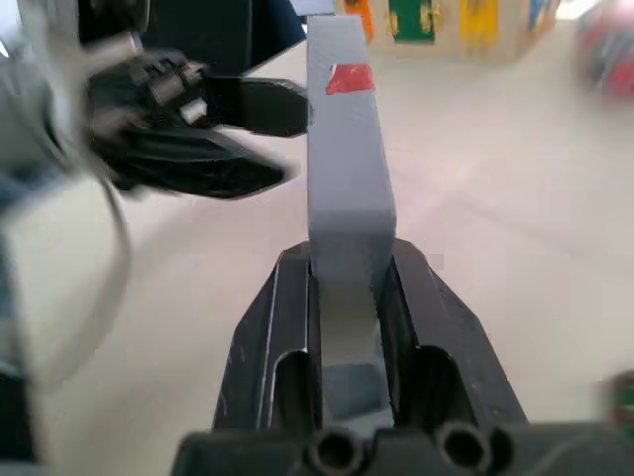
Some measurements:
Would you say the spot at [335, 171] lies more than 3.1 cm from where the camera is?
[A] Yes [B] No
[A] Yes
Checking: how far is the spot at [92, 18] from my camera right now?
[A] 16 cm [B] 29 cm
[A] 16 cm
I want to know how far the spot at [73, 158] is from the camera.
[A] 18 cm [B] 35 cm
[A] 18 cm
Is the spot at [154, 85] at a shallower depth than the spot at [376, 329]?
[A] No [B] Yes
[A] No
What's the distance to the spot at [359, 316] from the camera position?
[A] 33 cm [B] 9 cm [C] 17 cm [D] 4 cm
[B] 9 cm
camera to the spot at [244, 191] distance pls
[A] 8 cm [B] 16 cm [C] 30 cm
[B] 16 cm
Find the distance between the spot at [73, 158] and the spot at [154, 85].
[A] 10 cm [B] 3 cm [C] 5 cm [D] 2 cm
[C] 5 cm
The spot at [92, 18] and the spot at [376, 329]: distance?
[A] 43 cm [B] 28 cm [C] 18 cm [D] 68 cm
[C] 18 cm
